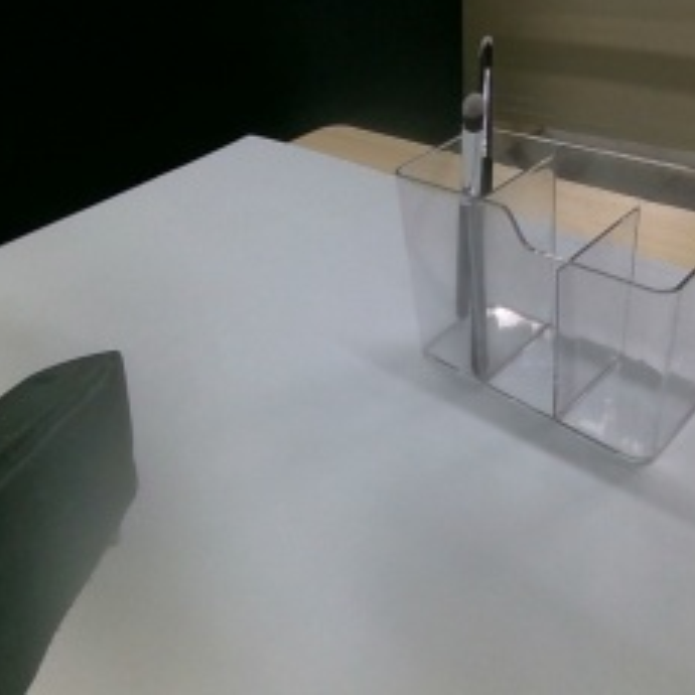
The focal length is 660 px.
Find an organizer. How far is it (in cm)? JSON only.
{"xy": [572, 264], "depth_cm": 23.3}
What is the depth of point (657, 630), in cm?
21.1
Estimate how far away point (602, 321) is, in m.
0.237
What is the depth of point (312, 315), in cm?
38.1
